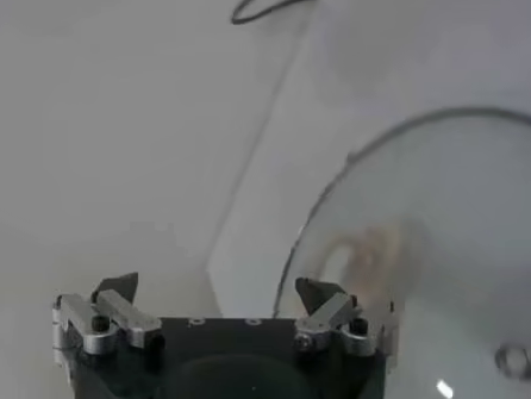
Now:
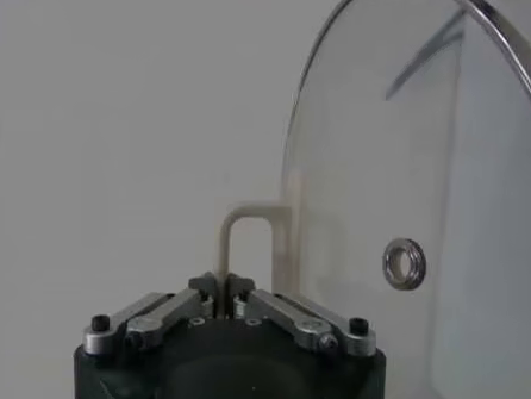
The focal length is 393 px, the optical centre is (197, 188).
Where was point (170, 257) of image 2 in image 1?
[11, 105]
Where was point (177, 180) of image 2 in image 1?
[36, 35]
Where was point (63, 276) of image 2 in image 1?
out of view
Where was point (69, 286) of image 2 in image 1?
out of view
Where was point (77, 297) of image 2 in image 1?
out of view
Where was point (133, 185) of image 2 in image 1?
out of view
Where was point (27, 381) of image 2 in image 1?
out of view
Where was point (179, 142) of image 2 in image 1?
out of view
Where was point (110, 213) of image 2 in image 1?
out of view
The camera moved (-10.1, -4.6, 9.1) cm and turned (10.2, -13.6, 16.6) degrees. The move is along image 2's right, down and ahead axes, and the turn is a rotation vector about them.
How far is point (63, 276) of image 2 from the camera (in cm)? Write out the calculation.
In image 1: out of view, so can't triangulate
Depth ~ 53.3 cm
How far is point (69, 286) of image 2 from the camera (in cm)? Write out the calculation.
In image 1: out of view, so can't triangulate
Depth ~ 53.3 cm
